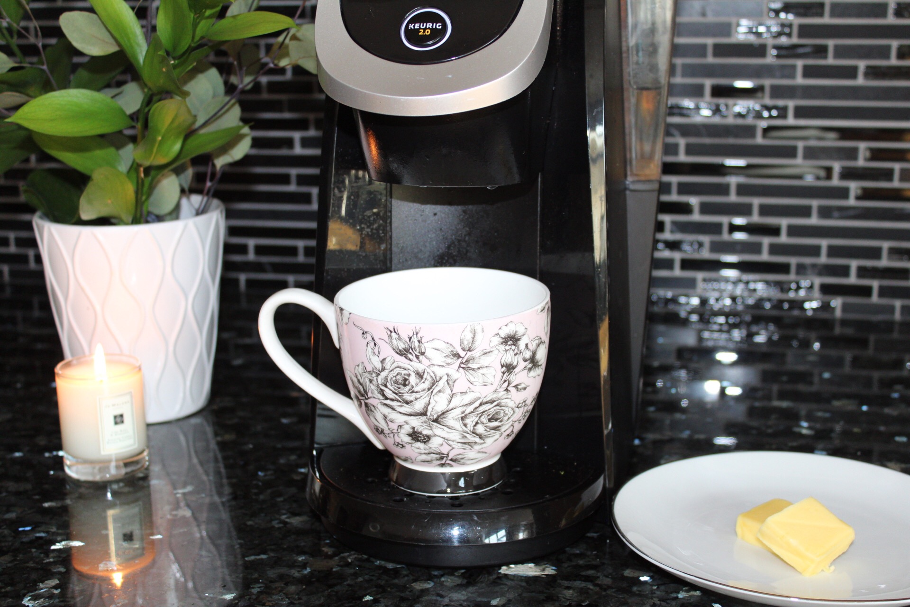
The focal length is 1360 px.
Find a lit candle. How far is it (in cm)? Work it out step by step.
Position in the image: (101, 415)
Edge pixels: (99, 344), (106, 479)
Size in pixels = √((106 − 99)² + (479 − 344)²) = 135 px
Physical size ≈ 7.9 cm
Depth = focal length × physical size ÷ size in pixels = 1360 × 7.9 ÷ 135 = 79.6 cm
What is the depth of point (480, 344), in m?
0.658
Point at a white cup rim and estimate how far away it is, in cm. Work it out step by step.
Position in the image: (429, 289)
Edge pixels: (334, 300), (549, 293)
Size in pixels = √((549 − 334)² + (300 − 293)²) = 215 px
Physical size ≈ 11.5 cm
Depth = focal length × physical size ÷ size in pixels = 1360 × 11.5 ÷ 215 = 72.7 cm
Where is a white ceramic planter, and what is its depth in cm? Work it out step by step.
Position in the image: (141, 298)
Edge pixels: (39, 214), (210, 389)
Size in pixels = √((210 − 39)² + (389 − 214)²) = 245 px
Physical size ≈ 15.4 cm
Depth = focal length × physical size ÷ size in pixels = 1360 × 15.4 ÷ 245 = 85.5 cm
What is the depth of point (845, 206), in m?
1.132
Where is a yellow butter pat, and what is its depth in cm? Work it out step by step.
Position in the image: (806, 536)
Edge pixels: (759, 528), (850, 543)
Size in pixels = √((850 − 759)² + (543 − 528)²) = 92 px
Physical size ≈ 4.5 cm
Depth = focal length × physical size ÷ size in pixels = 1360 × 4.5 ÷ 92 = 66.5 cm
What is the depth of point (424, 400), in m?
0.667
